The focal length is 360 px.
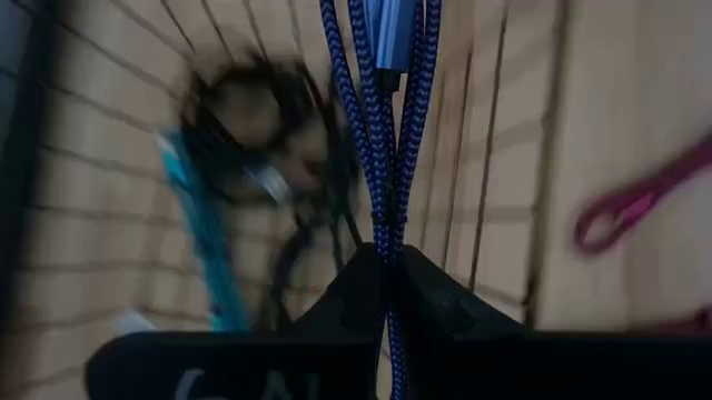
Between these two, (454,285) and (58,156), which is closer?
(454,285)

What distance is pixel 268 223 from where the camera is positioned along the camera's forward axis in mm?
229

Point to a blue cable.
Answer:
(383,132)

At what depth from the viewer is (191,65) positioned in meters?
0.237

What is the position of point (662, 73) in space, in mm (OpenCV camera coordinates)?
(205, -87, 240)

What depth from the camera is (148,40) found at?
0.781ft

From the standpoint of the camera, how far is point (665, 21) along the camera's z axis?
24.3cm

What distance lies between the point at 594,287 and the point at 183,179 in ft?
0.881

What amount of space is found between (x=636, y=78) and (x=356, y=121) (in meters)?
0.245

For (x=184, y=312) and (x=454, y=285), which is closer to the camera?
(x=454, y=285)

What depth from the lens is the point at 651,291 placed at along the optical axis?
0.753 feet

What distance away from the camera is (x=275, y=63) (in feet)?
0.779

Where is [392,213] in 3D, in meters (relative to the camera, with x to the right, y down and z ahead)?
(0.009, 0.003, 0.094)

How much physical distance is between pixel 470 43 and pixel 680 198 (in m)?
0.172

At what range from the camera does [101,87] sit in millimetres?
234

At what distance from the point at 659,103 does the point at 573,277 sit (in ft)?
0.429

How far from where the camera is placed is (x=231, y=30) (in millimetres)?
239
